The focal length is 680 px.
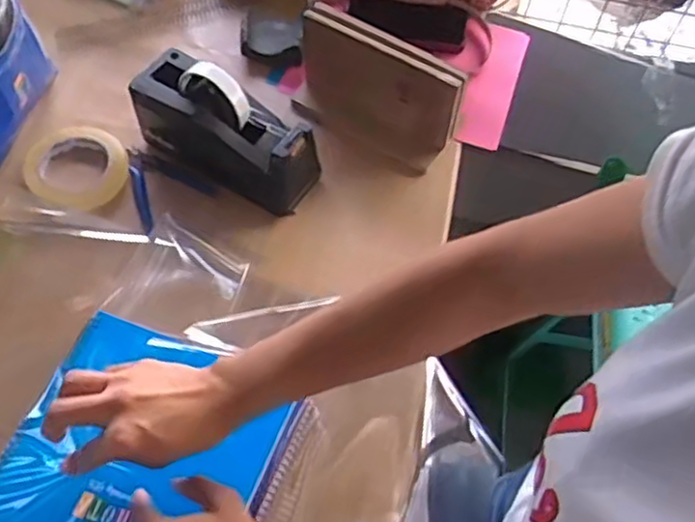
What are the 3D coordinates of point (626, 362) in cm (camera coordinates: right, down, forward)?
(12.5, 4.5, 30.4)

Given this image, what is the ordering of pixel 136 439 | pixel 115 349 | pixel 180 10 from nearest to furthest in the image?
pixel 136 439 → pixel 115 349 → pixel 180 10

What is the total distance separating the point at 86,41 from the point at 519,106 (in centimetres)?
72.0

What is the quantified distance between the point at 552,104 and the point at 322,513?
32.05 inches

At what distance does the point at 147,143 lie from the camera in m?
0.818

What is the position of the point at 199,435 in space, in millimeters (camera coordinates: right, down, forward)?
(-102, 120, 469)

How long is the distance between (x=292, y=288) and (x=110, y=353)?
0.198 metres

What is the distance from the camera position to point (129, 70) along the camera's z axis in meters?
0.894

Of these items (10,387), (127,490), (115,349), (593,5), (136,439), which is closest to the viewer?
(136,439)

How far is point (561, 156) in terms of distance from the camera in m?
1.316

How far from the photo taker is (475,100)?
867 millimetres

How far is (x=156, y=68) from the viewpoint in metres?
0.763

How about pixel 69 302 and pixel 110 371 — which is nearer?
pixel 110 371

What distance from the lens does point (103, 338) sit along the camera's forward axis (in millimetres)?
607

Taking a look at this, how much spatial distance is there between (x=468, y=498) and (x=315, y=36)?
1.835 ft

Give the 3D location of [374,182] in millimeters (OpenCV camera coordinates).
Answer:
(31, -93, 803)

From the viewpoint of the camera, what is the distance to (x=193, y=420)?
46.8 cm

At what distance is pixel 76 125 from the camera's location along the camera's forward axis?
82.8 cm

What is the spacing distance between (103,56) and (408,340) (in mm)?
633

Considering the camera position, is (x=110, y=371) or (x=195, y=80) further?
(x=195, y=80)

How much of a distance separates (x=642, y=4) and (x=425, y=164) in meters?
0.543

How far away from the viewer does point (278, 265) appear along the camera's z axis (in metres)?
0.725

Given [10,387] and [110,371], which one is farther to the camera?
[10,387]
